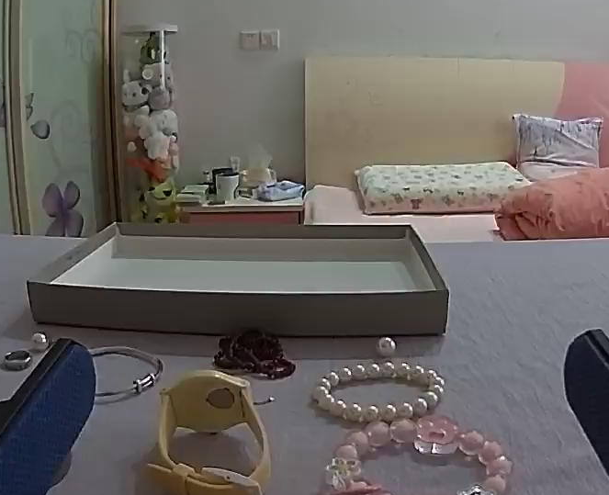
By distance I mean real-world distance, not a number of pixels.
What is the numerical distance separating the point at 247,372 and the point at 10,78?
1616 millimetres

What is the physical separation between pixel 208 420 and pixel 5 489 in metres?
0.221

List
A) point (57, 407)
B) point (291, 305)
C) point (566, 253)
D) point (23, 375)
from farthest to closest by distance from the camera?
point (566, 253), point (291, 305), point (23, 375), point (57, 407)

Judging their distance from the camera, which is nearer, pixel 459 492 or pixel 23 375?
pixel 459 492

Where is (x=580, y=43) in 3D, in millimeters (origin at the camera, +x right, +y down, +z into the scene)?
(1310, -941, 2341)

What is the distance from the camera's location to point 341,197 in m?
2.288

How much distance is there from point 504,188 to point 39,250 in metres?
1.745

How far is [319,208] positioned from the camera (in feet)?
6.975

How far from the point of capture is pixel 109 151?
97.00 inches

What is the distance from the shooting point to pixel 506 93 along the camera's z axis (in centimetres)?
234.8

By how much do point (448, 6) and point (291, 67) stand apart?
766 mm

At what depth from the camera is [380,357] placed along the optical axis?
386 millimetres

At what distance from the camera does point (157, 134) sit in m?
2.293

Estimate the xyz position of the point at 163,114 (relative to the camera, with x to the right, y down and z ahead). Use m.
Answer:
(-0.597, -0.547, 2.285)

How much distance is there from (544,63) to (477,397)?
2405mm

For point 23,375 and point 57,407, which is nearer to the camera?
point 57,407

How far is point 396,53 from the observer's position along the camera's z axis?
7.835ft

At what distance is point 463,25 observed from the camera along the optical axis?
2.344 meters

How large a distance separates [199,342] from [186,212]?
74.24 inches

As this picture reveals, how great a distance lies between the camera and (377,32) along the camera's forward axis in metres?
2.367

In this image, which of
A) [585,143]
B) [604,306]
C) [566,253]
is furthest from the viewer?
[585,143]

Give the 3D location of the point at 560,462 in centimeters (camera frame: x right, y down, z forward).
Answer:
(12.6, 11.2, 25.2)

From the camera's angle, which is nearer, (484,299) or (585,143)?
(484,299)
